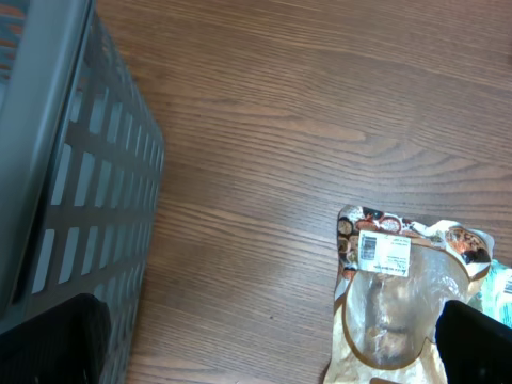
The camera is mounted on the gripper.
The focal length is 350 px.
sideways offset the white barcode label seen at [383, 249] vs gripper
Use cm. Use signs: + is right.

+11.2

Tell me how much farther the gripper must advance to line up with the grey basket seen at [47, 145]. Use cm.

2.5

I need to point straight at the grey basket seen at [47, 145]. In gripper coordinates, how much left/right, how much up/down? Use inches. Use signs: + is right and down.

[-2.5, -1.6]

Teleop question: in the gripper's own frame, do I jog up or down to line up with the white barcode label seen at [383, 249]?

down

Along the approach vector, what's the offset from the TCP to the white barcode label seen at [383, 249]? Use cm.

21.1

